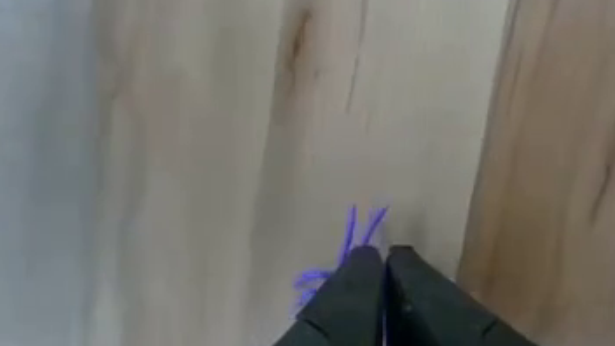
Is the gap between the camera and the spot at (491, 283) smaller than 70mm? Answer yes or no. No
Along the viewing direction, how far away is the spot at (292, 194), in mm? 119mm
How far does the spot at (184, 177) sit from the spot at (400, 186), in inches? 1.8in
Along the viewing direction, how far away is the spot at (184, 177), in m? 0.125m
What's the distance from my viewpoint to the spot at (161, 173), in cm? 12.6cm
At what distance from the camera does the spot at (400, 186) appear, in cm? 11.4cm
